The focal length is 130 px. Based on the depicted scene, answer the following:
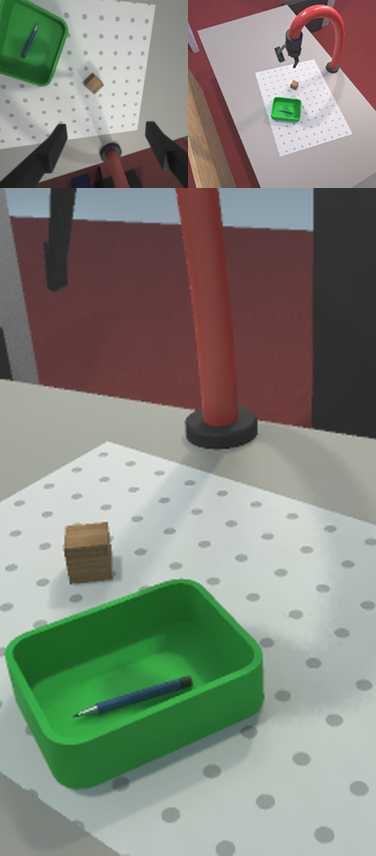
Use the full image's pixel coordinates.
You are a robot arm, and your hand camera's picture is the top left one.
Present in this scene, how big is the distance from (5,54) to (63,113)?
0.727ft

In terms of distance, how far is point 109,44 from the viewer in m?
0.374

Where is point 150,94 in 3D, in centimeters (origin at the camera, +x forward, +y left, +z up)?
(46.2, -21.0, -0.3)

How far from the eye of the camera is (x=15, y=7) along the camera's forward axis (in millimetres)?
312

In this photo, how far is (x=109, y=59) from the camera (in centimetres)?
39.0

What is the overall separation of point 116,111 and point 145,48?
232 mm

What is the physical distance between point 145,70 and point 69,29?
26.6cm

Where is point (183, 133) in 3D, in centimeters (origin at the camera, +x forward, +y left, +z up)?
(57.2, -42.0, -18.6)

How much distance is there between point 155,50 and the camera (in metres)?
0.401

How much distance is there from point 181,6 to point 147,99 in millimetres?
305

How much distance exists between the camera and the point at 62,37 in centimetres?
34.8

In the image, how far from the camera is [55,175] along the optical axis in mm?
534

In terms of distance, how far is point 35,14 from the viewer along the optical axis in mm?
321

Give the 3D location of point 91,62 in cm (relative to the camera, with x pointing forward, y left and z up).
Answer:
(38.6, 0.7, 9.4)

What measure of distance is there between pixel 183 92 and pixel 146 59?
222mm

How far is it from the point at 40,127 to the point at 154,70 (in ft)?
1.404

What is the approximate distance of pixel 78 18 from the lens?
0.339m

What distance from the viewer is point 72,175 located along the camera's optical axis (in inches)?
63.21
